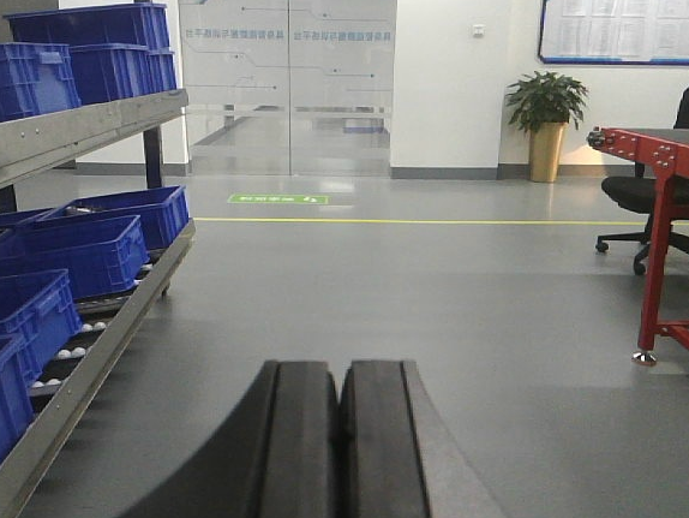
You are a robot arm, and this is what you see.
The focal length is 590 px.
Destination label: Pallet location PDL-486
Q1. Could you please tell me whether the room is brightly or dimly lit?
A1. The room is brightly lit.

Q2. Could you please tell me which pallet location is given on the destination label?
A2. The pallet location given is PDL-486.

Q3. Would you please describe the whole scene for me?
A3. This is a clean indoor work area with a wide grey floor crossed by a yellow line. A rack holding blue plastic bins stands on the left, and a red-framed table or conveyor and a black chair are on the right. A potted plant, white walls and glass panels are in the background.

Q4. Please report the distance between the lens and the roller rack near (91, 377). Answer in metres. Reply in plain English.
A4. Its depth is about 1.30 meters.

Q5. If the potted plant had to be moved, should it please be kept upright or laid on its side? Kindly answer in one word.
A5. Upright

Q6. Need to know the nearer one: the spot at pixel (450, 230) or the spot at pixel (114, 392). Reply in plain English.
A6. It's the spot at pixel (114, 392).

